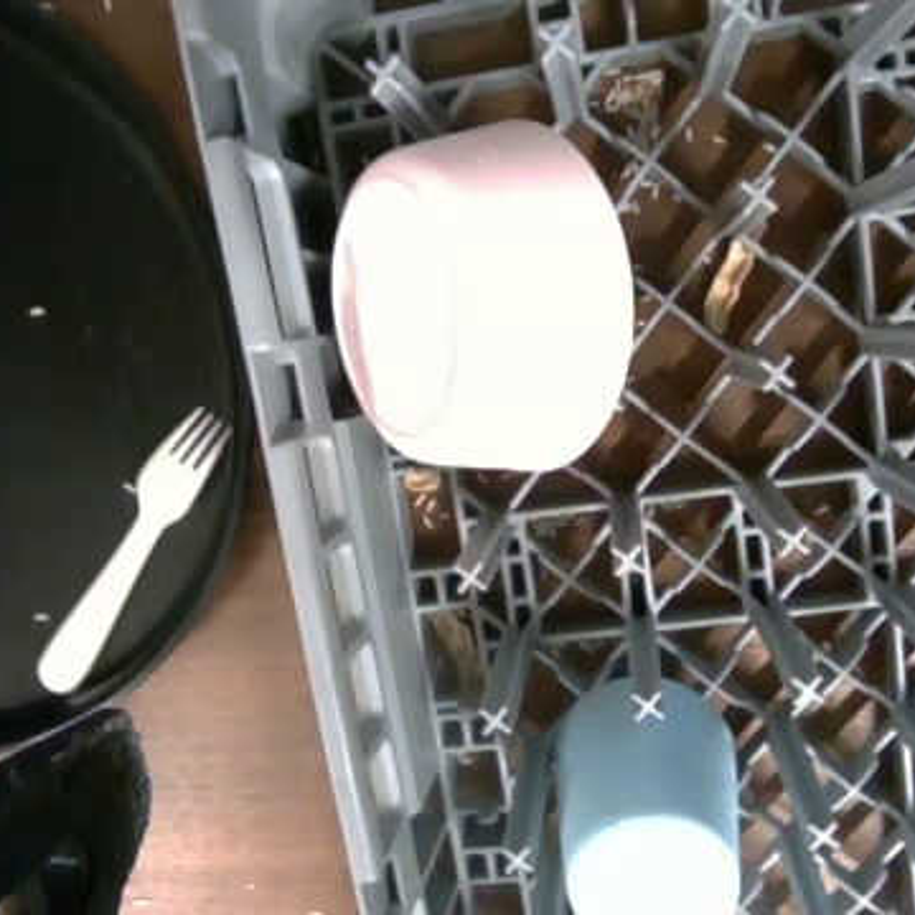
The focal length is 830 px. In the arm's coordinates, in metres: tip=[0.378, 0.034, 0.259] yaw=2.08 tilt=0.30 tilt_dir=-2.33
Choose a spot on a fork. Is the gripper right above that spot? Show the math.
Fork: at (179, 466)
Where the gripper would land: (590, 451)
Offset right in the picture ≈ -0.184 m
Offset up in the picture ≈ -0.011 m
Picture right, in the arm's axes = (cos(yaw), sin(yaw)) = (cos(2.08), sin(2.08)) = (-0.487, 0.873)
Picture up, in the arm's axes = (-sin(yaw), cos(yaw)) = (-0.873, -0.487)
Move = offset right · picture right + offset up · picture up = -0.184 · (-0.487, 0.873) + (-0.011) · (-0.873, -0.487) = (0.099, -0.155) m
New position = tip + move = (0.378, 0.034) + (0.099, -0.155) = (0.477, -0.121) m
Distance to move = √(0.099² + (-0.155)²) = 0.184 m
Lined up (within 0.02 m)? 0.184 ≥ 0.02, so no
